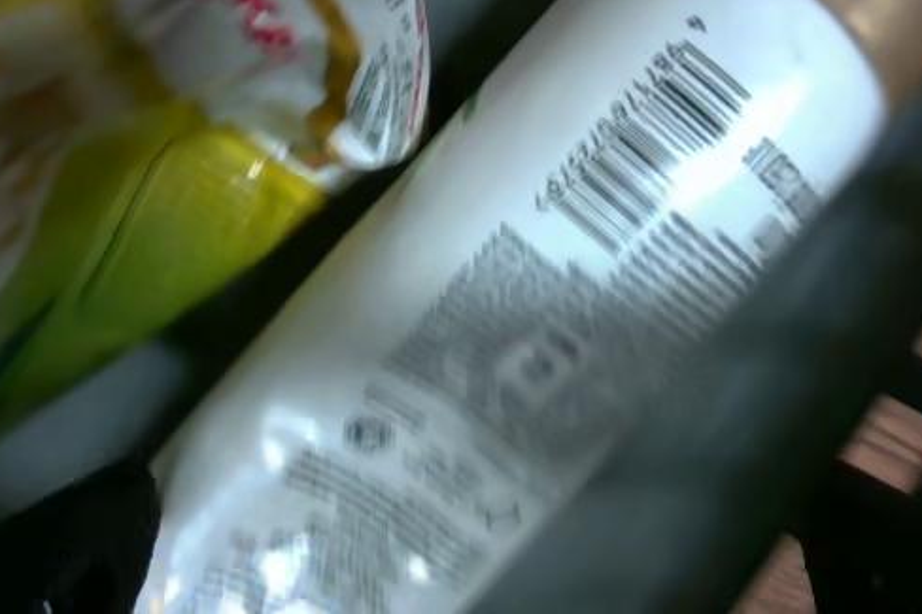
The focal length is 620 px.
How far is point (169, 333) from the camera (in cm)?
11.8
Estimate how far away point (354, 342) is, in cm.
9.1
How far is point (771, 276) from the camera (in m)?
0.137
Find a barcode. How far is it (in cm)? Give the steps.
Location: (679, 112)
Endpoints: (578, 228), (716, 65)
Apparent size = √((716 - 578)² + (228 - 65)²) = 214 px
Real size ≈ 3.0 cm
Distance from the camera = focal length · real size / apparent size = 620 · 3.0 / 214 = 8.7 cm
